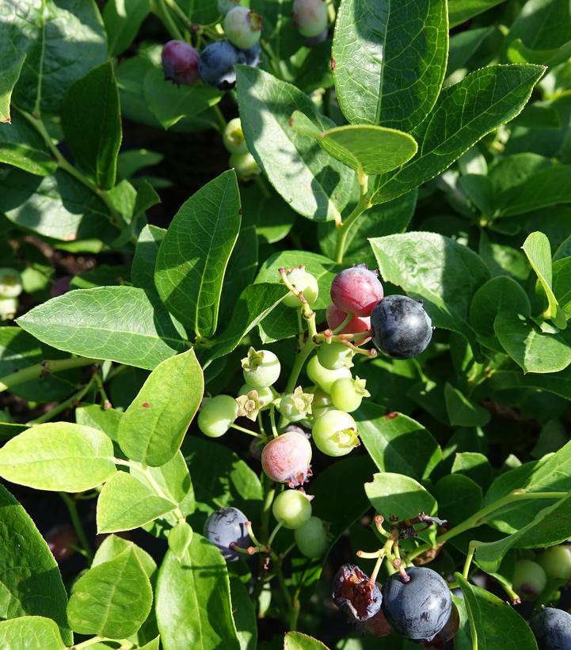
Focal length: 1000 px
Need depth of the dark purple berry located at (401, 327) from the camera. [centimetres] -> Its depth is about 21.5 cm.
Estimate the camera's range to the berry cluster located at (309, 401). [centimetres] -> That's 23.0 cm.
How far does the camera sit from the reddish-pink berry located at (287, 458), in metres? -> 0.229 m or so.
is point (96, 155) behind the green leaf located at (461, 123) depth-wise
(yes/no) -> Yes
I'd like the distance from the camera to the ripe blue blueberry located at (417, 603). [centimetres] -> The camera is 22.0 cm from the ripe blue blueberry located at (417, 603).
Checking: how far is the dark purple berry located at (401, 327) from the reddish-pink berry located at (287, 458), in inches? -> 1.6 in or so.
